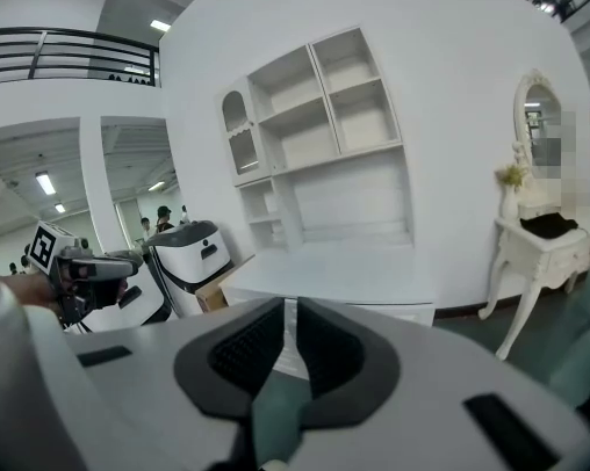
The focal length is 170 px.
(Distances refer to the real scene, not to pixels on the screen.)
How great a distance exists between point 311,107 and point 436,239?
1.018 meters

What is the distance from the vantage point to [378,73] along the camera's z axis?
1.829 feet

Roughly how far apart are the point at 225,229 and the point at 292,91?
1.300 m

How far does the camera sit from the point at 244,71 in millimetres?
927

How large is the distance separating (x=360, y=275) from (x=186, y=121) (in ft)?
6.504

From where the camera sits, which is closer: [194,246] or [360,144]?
[360,144]

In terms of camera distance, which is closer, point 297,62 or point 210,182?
point 297,62

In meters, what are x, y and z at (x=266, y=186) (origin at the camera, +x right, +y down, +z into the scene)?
(-0.213, -0.368, 1.261)

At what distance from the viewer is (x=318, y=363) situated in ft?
0.297

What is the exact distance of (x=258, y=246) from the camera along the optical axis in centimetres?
122.7

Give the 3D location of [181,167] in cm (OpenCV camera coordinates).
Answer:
(-124.0, -71.6, 161.0)

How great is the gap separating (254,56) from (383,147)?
112.9cm

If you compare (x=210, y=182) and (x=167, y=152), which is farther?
(x=167, y=152)

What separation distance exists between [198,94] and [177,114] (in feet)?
1.358

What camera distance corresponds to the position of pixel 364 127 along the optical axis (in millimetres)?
851

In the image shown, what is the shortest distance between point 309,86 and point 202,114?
1.016m

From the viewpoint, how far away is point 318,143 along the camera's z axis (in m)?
0.992

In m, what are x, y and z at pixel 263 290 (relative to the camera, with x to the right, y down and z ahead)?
(-0.147, 0.259, 0.803)

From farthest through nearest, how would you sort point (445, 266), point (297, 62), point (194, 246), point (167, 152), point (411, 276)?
point (167, 152)
point (194, 246)
point (445, 266)
point (297, 62)
point (411, 276)

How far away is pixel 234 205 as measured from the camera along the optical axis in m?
1.454

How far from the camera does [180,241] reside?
1.135 metres

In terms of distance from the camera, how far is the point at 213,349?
0.183ft

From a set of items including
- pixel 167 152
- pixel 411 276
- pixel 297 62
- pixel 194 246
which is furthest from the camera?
pixel 167 152
